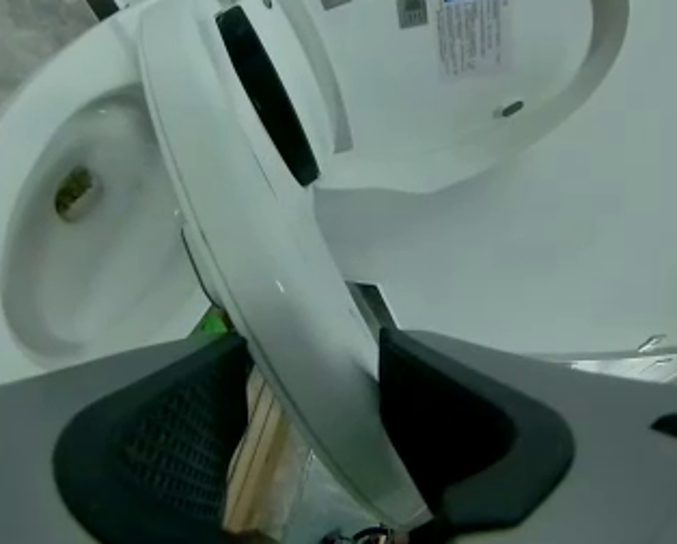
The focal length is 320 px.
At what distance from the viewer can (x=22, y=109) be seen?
0.655 feet

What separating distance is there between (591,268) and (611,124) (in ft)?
1.958

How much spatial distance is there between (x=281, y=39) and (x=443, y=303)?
123.6 centimetres

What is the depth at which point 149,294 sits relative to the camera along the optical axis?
472mm

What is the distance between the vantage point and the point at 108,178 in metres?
0.483

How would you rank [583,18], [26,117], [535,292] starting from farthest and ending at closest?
[535,292]
[583,18]
[26,117]

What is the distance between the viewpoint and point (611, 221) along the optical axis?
757mm

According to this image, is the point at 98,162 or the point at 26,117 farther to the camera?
the point at 98,162

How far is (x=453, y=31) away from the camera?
1.172 ft

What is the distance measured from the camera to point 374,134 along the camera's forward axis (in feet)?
1.687

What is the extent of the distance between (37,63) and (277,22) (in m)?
0.560

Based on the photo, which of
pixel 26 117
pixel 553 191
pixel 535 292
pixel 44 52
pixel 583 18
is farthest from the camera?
pixel 535 292

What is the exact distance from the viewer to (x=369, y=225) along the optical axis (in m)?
1.008

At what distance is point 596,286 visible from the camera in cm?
104.9

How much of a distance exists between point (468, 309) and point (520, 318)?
23.7 centimetres

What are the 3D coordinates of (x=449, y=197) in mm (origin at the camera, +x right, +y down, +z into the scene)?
(289, -182, 814)

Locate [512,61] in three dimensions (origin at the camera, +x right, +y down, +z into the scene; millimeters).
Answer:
(268, -294, 389)

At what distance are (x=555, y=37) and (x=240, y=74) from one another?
461 mm

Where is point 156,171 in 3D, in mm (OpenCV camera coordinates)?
(-317, -161, 497)

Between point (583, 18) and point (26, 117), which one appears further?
point (583, 18)

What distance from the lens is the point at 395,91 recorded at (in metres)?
0.445

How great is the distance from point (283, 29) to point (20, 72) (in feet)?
1.890

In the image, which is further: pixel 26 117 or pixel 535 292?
pixel 535 292
